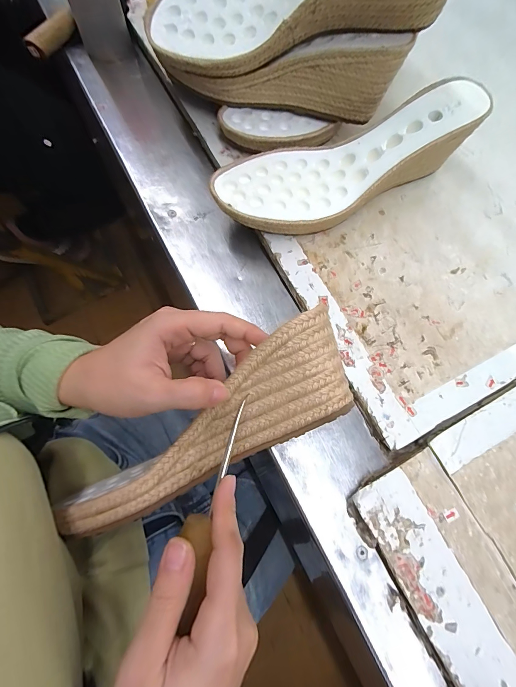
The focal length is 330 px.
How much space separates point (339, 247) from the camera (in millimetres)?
318

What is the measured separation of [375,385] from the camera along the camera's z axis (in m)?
0.279

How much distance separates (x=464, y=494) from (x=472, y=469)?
20 mm

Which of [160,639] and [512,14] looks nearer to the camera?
[160,639]

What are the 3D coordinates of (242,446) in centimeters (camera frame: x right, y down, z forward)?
(-1.0, 7.3, 24.4)

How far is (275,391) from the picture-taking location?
0.229 m

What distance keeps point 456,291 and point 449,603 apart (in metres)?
0.247

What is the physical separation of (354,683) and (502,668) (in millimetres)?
1015

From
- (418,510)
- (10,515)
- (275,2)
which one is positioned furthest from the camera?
(275,2)

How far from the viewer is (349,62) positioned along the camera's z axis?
0.274 metres

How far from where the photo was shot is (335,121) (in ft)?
1.096

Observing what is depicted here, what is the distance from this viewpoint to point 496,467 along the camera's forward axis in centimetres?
25.6

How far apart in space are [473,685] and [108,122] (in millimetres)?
605

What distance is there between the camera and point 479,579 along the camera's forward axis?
23.3cm

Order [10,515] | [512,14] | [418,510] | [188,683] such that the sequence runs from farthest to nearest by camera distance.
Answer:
[512,14] → [418,510] → [10,515] → [188,683]

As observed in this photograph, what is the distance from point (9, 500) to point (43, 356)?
0.296ft

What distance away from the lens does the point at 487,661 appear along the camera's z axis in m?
0.219

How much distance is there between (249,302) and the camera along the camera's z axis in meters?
0.316

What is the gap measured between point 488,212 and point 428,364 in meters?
0.190

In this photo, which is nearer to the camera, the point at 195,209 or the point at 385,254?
the point at 385,254

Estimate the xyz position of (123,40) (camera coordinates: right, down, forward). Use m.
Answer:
(-0.177, -0.407, 0.435)

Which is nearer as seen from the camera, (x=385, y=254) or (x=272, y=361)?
(x=272, y=361)

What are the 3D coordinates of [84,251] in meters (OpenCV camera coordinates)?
(-0.531, -0.293, 1.046)
